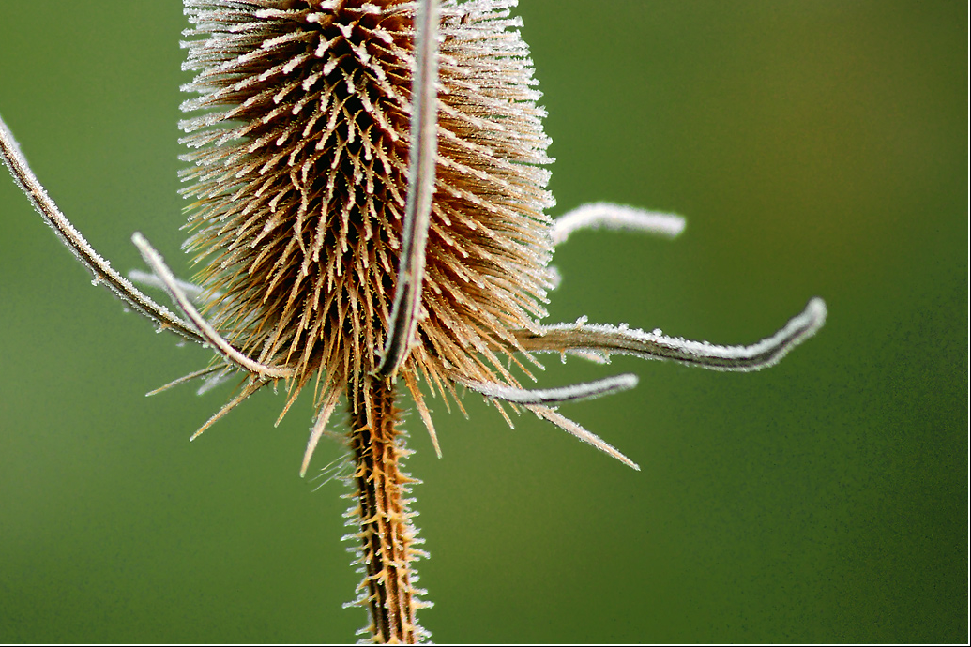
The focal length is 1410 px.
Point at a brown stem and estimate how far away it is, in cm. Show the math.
Position in the image: (385, 515)
Edge pixels: (370, 375), (397, 642)
Span in the image = √((397 − 370)² + (642 − 375)²) = 268 px
Real span ≈ 3.0 cm
Distance from the camera = focal length × real span ÷ span in the image = 1410 × 3.0 ÷ 268 = 15.8 cm
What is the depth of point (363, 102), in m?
0.155
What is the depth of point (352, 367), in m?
0.160
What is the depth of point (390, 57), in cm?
15.8
